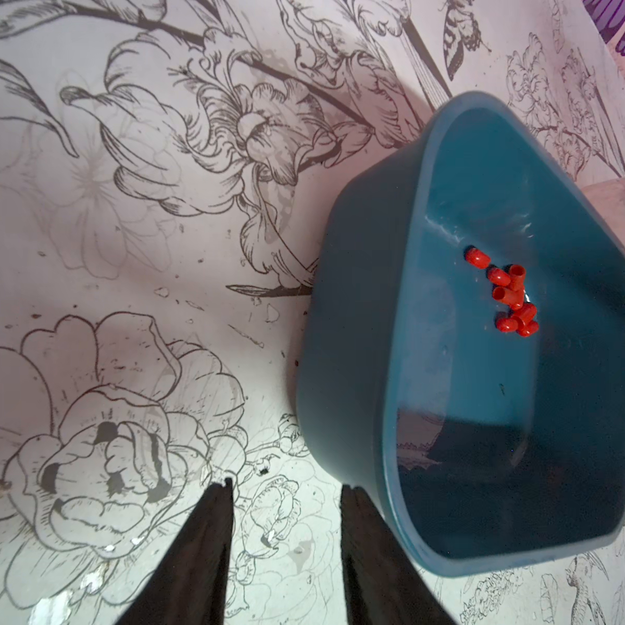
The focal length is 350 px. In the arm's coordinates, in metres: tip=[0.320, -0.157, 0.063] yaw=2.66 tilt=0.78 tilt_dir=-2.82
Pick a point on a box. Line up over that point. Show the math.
Box: at (482, 432)
Spot straight below the gripper: (288, 505)
Gap right in the image ≈ 0.192 m
Gap up in the image ≈ -0.022 m, ignoring height (the point only appears above the landing spot because of the viewpoint)
Image right, in the arm's axes = (cos(yaw), sin(yaw)) = (cos(2.66), sin(2.66)) = (-0.886, 0.463)
Image up, in the arm's axes = (-sin(yaw), cos(yaw)) = (-0.463, -0.886)
Move = gap right × image right + gap up × image up = 0.192 × (-0.886, 0.463) + (-0.022) × (-0.463, -0.886) = (-0.160, 0.108) m
Goal = tip + move = (0.320, -0.157) + (-0.160, 0.108) = (0.160, -0.049) m
Length of the move = √((-0.160)² + 0.108²) = 0.193 m
Already lined up (within 0.02 m)? 0.193 ≥ 0.02, so no
